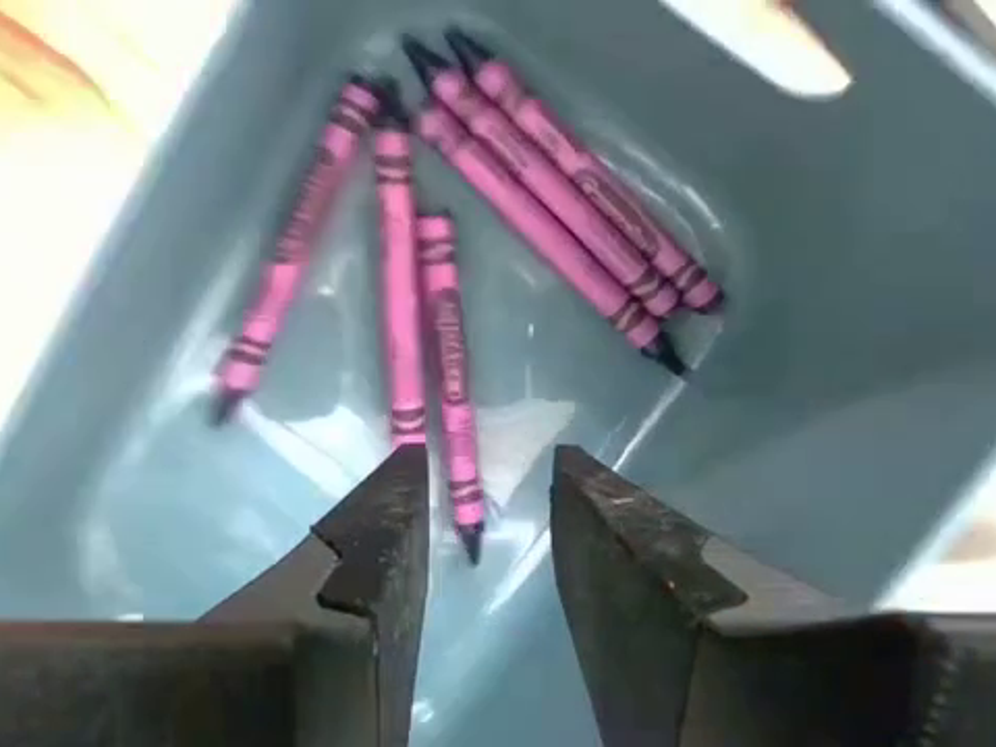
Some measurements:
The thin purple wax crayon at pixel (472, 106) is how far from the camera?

~0.156 m

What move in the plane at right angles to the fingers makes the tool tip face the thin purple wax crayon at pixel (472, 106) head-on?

Left by 0.003 m, up by 0.058 m

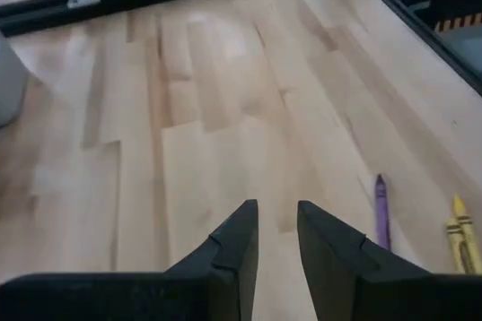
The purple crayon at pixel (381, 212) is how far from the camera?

~0.226 m

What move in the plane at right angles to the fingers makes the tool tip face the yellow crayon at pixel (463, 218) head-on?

Right by 0.145 m, down by 0.056 m

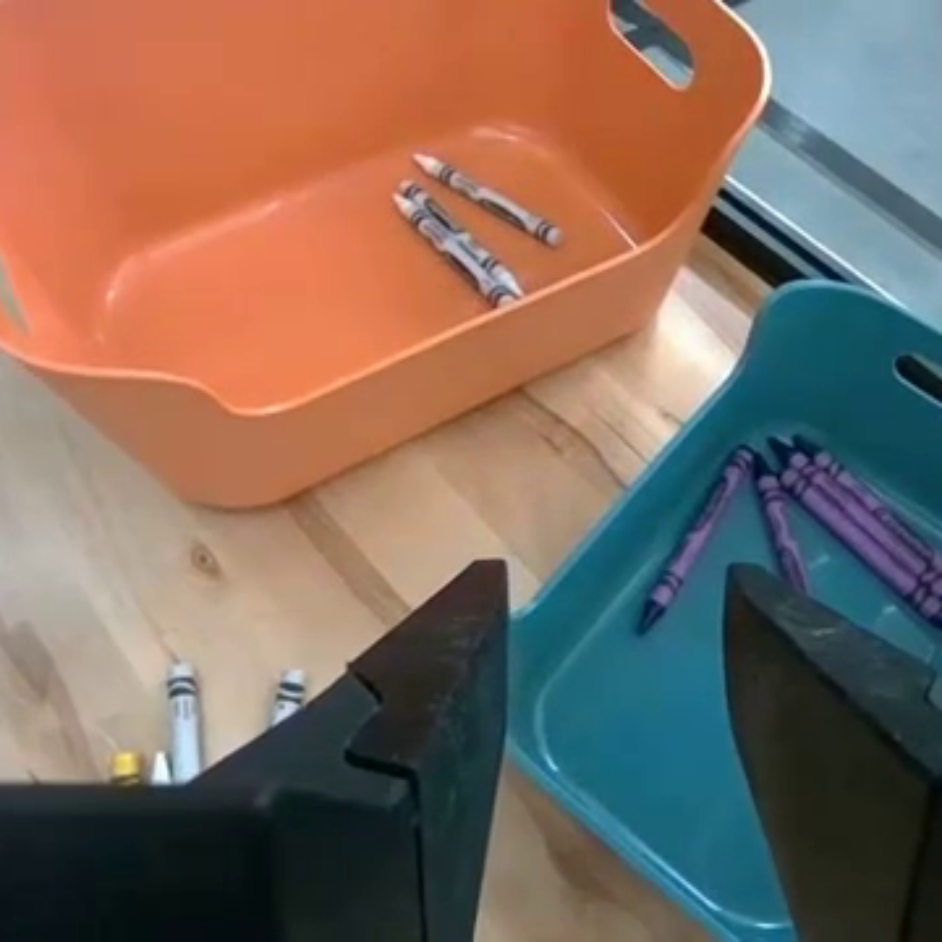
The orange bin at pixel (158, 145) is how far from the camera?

~0.365 m

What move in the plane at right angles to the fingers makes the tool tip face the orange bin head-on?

Left by 0.182 m, up by 0.058 m

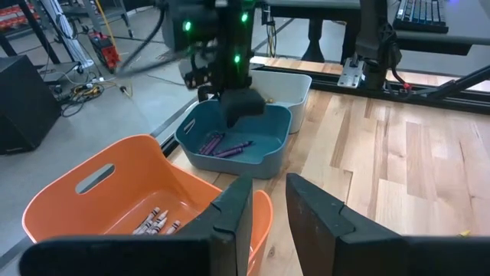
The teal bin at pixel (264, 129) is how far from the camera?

~0.530 m

